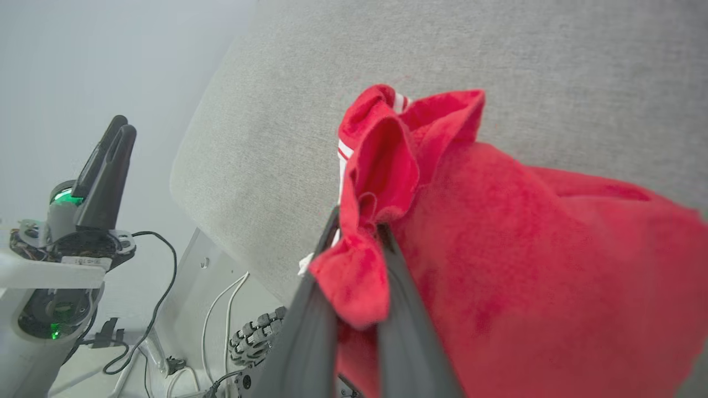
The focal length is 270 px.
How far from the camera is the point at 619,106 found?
15.4 cm

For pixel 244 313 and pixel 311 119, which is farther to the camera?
pixel 244 313

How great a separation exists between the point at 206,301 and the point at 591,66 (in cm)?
113.7

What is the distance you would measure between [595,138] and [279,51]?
16.04 inches

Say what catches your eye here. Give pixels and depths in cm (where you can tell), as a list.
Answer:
- black cable [175,268]
- white label [82,260]: 19.8 cm

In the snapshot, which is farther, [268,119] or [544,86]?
[268,119]

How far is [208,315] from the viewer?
0.928m

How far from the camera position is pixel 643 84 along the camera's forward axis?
0.494 ft

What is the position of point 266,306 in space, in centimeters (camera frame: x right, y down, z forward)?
(-25.3, 32.4, 79.9)

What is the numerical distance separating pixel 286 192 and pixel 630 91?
293mm

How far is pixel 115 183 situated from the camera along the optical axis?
20.9 cm

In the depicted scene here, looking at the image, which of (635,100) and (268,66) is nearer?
(635,100)

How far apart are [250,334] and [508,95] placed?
0.555 metres

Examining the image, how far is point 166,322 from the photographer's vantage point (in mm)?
1059

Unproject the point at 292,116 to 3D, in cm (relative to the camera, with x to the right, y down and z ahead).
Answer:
(-7.4, -9.9, 33.4)

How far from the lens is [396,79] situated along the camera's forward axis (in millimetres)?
258

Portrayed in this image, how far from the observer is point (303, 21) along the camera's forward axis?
40.2 cm

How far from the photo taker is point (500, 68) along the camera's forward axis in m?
0.203
